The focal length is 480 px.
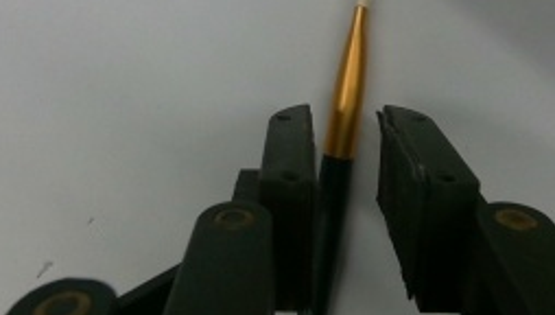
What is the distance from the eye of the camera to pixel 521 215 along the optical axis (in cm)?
7.0

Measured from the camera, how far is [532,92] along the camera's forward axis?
0.354ft

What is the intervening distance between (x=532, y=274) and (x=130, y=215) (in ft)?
0.312

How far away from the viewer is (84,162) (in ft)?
0.402

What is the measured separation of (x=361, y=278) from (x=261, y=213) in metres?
0.060

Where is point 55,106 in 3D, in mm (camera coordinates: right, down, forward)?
(-55, -13, 121)

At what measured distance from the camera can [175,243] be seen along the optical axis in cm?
12.4

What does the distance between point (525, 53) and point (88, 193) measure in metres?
0.112

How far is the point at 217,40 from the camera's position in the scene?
0.113 m

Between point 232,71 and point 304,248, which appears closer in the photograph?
point 304,248

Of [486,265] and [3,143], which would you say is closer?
[486,265]

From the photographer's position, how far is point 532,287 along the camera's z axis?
0.055 metres

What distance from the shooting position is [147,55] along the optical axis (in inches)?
4.56

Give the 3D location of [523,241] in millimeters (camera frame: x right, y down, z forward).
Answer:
(33, 11, 64)

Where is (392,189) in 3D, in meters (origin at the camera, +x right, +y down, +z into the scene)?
(0.021, 0.006, 0.086)

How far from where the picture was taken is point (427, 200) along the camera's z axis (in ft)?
0.230

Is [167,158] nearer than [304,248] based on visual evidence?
No

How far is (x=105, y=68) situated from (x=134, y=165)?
25 millimetres

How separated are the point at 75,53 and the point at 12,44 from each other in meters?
0.016

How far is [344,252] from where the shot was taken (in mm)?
120

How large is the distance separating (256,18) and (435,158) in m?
0.058
